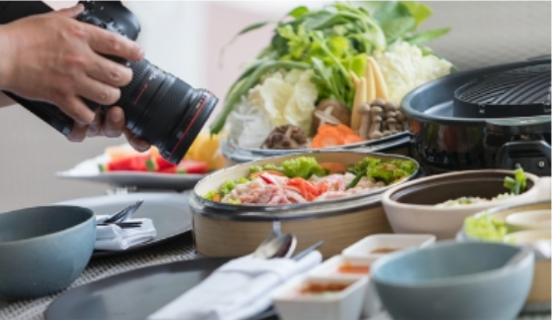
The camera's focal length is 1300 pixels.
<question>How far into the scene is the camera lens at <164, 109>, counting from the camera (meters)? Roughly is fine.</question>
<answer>Depth: 1.37 m.</answer>
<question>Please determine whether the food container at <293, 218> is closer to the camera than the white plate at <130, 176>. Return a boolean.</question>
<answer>true</answer>
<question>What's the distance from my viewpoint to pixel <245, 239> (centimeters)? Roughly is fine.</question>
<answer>Close to 132 cm.</answer>
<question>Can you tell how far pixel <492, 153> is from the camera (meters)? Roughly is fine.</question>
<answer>It's roughly 1.30 m from the lens.</answer>
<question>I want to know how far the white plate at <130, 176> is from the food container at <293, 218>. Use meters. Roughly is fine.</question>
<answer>I'd say 0.68 m.</answer>
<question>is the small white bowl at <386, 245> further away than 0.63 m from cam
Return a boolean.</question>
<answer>true</answer>
